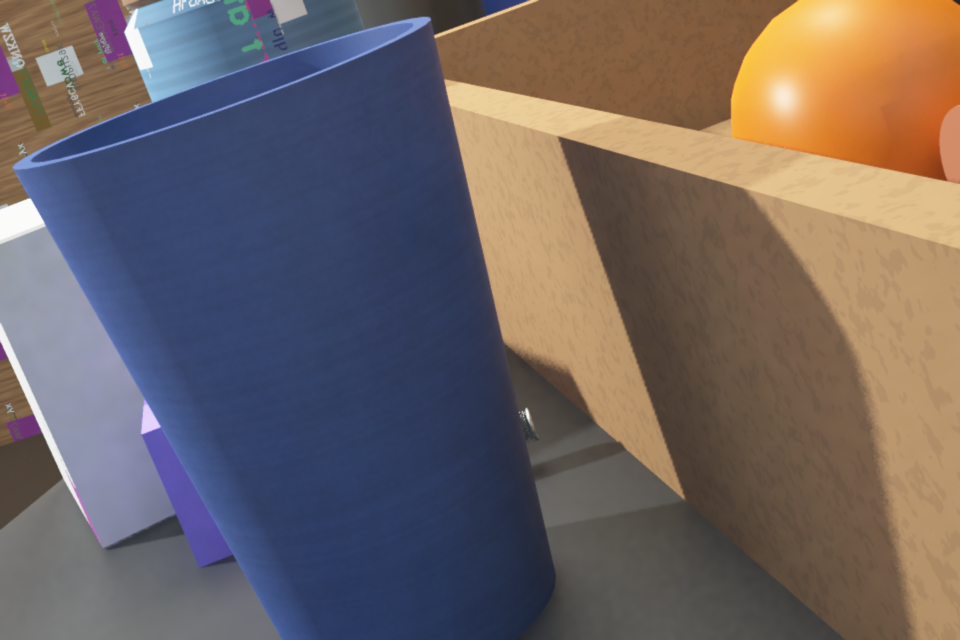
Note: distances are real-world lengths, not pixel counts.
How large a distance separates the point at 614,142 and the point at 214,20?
17.8cm

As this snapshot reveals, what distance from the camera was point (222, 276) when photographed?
0.208 metres

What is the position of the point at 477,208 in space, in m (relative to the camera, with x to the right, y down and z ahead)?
(-0.001, -0.029, 0.362)

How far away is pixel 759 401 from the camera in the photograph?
0.207 meters

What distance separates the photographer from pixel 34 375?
0.337 meters

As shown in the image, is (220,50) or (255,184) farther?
(220,50)

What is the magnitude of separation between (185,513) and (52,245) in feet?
0.243

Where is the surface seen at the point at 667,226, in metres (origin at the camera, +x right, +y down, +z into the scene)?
(0.029, -0.015, 0.217)

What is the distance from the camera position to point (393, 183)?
0.214 m

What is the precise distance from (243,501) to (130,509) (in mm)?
133

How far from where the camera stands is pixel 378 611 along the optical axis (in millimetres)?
232

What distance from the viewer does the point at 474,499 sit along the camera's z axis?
0.764ft

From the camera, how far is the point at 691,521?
26.3cm

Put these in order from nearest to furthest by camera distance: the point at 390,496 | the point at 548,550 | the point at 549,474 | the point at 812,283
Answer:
the point at 812,283
the point at 390,496
the point at 548,550
the point at 549,474

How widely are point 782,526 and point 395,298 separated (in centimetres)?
7.1

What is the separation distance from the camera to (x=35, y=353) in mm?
336

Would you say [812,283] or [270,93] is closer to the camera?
[812,283]
